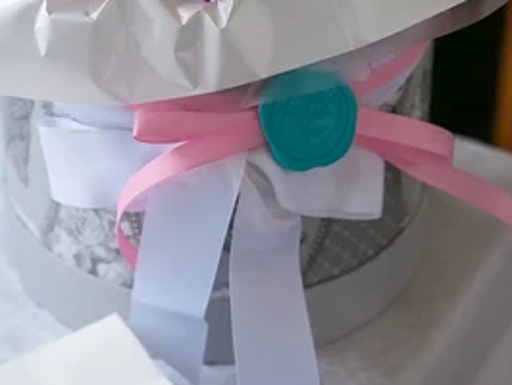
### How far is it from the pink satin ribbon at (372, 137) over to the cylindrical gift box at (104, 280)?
My estimate is 6.1 inches.

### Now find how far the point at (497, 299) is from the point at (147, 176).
Straight line: 9.7 inches.

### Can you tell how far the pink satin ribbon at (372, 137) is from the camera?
It's 40.7 inches away.

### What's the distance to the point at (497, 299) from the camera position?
Around 45.5 inches.

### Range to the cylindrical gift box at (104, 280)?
The depth is 42.3 inches.

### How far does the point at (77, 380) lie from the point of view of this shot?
I'd say 39.9 inches.

